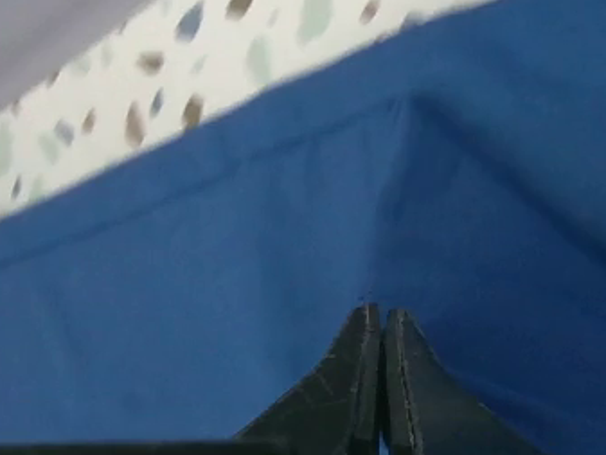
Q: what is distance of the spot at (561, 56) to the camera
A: 23.2 centimetres
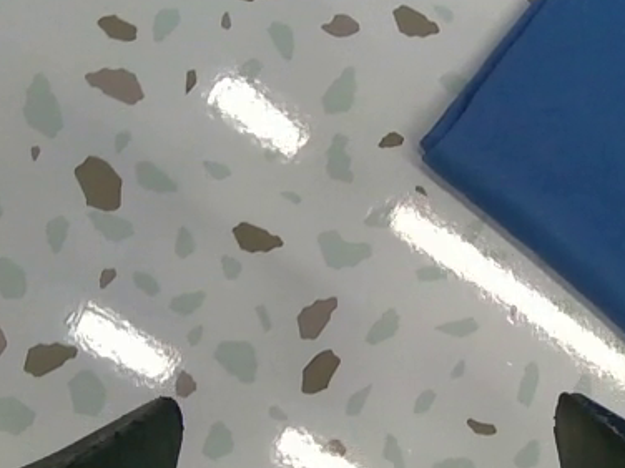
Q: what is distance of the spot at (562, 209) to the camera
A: 26.2 centimetres
